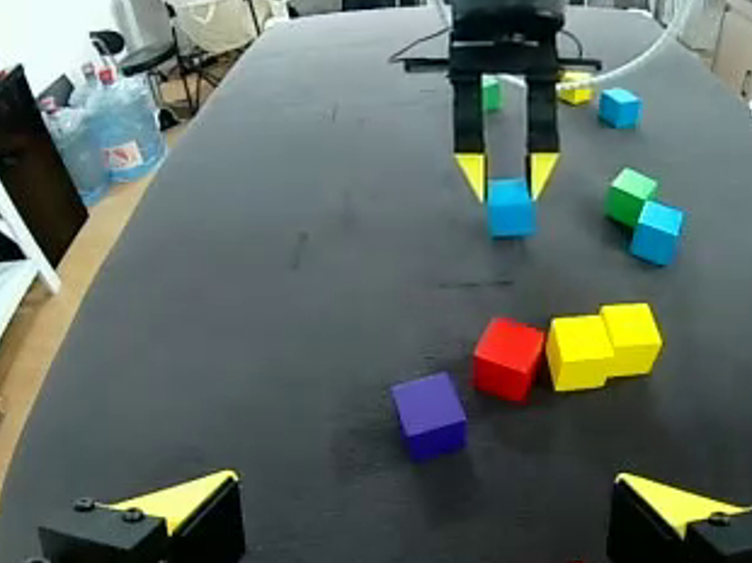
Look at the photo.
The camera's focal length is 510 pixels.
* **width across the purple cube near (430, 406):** 0.03 m
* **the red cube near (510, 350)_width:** 0.03 m
